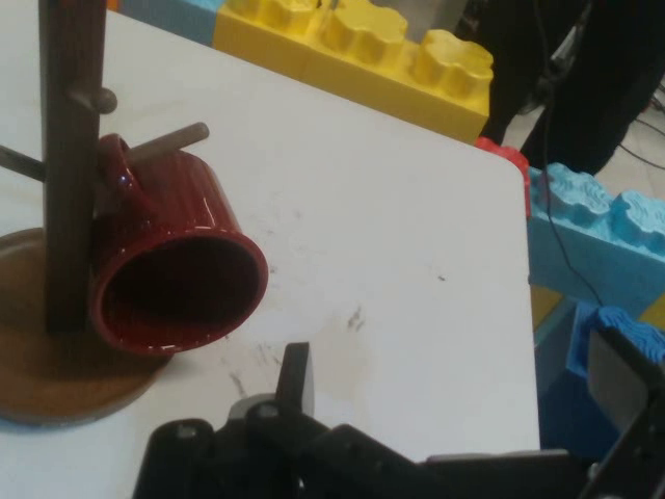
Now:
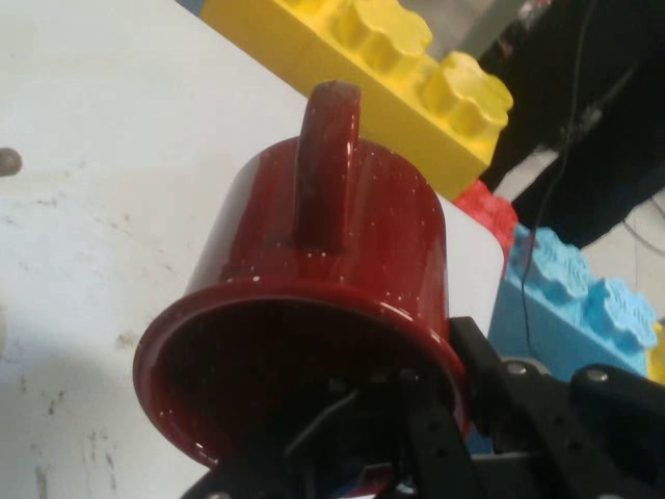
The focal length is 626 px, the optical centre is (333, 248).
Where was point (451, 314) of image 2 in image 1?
[495, 223]
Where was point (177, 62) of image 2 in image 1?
[220, 86]
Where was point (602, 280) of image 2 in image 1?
[619, 195]
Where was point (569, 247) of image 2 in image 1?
[581, 174]
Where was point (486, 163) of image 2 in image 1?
[486, 115]
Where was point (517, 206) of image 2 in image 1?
[525, 153]
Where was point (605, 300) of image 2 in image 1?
[627, 212]
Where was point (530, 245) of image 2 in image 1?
[545, 181]
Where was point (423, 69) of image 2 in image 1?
[407, 52]
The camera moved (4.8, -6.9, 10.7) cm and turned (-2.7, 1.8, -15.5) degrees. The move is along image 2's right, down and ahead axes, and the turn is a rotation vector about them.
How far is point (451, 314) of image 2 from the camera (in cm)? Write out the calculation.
Same point in image 1: (495, 223)
Lens distortion: small
With the camera's turn undone = (495, 223) rotated by (2.7, -1.8, 15.5) degrees = (479, 235)
Parallax in y = 235 − 314 = -79 px
Pixels from centre = 235 − 248 = -13 px
Depth = (focal length × move down − pixels from centre × move ahead) ÷ parallax = (626 × (-6.9) − (-13) × 10.7) ÷ (-79) = (-4319.4 − (-139.1)) ÷ (-79) = -4180.3 ÷ (-79) = 52.9 cm
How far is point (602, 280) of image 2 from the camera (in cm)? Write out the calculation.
Same point in image 1: (619, 195)
Lens distortion: small
With the camera's turn undone = (619, 195) rotated by (2.7, -1.8, 15.5) degrees = (604, 241)
Parallax in y = 241 − 280 = -39 px
Pixels from centre = 241 − 248 = -7 px
Depth = (focal length × move down − pixels from centre × move ahead) ÷ parallax = (626 × (-6.9) − (-7) × 10.7) ÷ (-39) = (-4319.4 − (-74.9)) ÷ (-39) = -4244.5 ÷ (-39) = 108.8 cm
